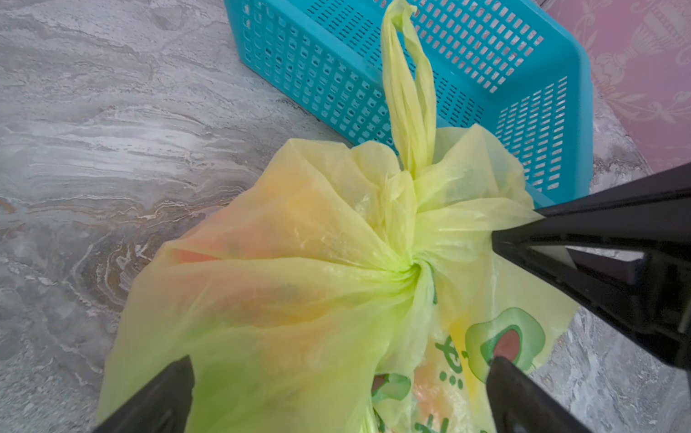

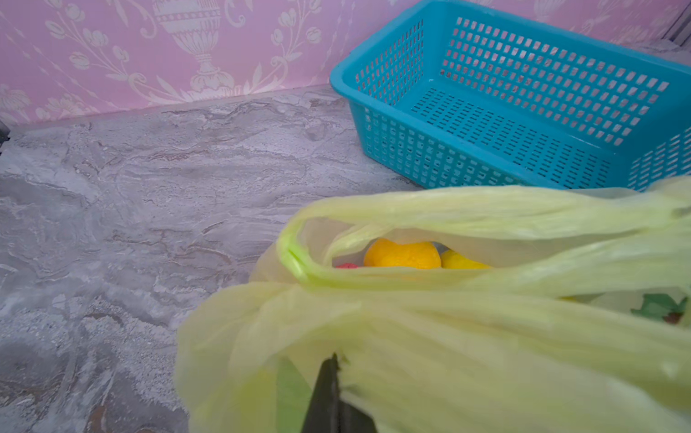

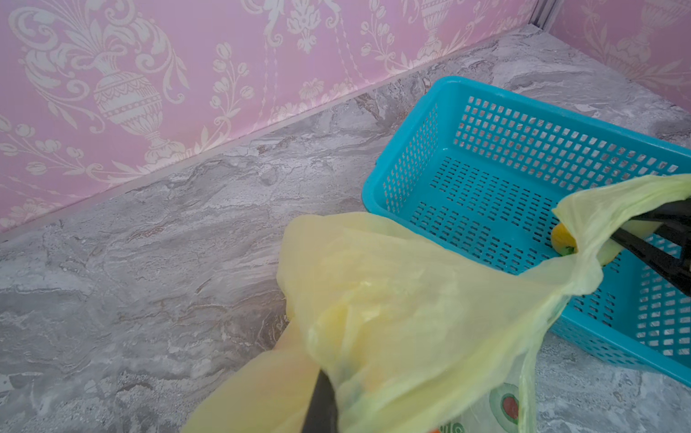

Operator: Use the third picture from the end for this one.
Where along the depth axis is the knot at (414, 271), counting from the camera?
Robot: 0.137 meters.
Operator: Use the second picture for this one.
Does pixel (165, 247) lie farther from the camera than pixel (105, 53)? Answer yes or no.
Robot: No.
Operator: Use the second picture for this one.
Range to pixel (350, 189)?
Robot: 0.370 meters.
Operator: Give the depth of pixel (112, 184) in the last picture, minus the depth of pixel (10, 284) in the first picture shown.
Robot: 0.329 meters.
